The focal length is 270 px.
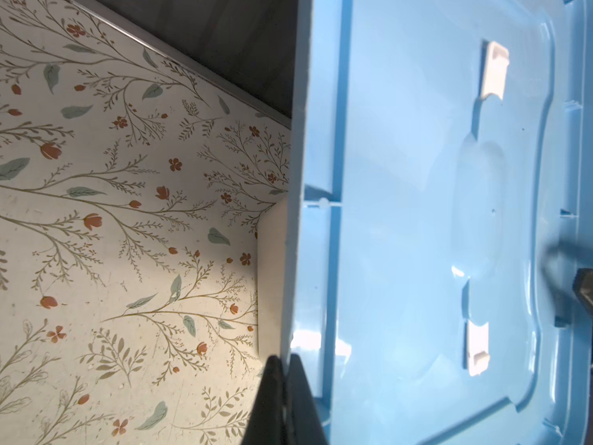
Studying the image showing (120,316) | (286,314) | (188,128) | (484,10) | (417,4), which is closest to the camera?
(286,314)

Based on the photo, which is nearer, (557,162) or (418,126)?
(418,126)

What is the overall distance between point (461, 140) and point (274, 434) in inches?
5.86

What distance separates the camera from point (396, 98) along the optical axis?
4.63 inches

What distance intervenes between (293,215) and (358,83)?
57 millimetres

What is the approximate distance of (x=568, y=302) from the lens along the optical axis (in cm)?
19.7

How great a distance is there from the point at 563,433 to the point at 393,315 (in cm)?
18.2

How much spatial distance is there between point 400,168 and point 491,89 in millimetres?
82

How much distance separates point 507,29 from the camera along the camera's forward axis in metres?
0.157

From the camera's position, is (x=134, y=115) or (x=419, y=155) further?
(x=134, y=115)

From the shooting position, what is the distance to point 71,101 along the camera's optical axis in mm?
267

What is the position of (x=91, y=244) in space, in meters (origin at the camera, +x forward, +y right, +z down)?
(0.248, -0.198, 0.020)

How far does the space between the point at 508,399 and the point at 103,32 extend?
0.502m

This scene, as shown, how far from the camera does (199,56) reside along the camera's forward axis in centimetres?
40.5

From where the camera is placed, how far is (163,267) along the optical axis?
0.285 metres

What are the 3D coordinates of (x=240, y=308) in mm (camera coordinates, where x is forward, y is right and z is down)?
(329, -69, 99)

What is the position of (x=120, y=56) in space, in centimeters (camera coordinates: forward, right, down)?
(31.3, -21.7, -19.1)

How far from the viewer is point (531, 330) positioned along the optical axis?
0.193 m

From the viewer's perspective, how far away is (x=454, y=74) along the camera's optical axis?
0.448 feet

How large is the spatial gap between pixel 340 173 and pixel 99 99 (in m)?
0.320

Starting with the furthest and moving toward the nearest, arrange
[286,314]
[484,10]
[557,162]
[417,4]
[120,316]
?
[120,316] > [557,162] > [484,10] > [417,4] > [286,314]

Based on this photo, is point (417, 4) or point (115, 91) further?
point (115, 91)

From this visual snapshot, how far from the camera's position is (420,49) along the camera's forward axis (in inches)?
4.85
